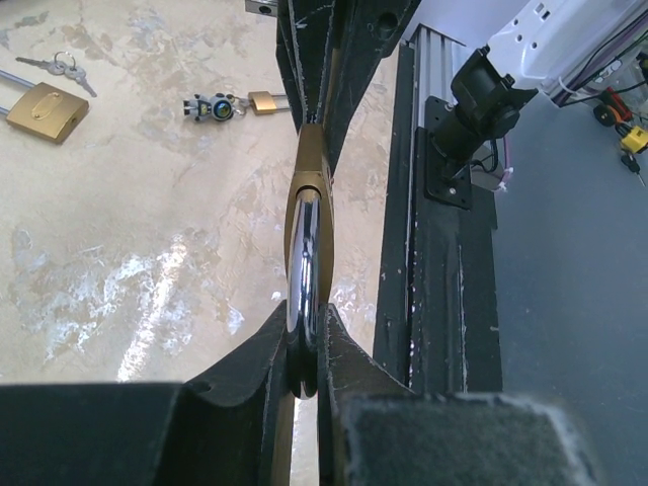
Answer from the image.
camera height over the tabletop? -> The camera is at 14.1 in.
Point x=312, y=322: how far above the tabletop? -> Its height is 10.2 in.
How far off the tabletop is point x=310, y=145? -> It's 9.5 in up.
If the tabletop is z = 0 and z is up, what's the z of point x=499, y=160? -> It's 0.0 in up.
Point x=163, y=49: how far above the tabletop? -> It's 0.0 in up.
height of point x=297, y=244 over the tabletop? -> Its height is 10.1 in.
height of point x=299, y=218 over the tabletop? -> Its height is 10.1 in.
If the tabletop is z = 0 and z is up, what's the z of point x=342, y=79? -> Its height is 10.1 in.
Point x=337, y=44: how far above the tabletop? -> It's 10.5 in up.
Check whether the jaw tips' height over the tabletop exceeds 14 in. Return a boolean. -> false
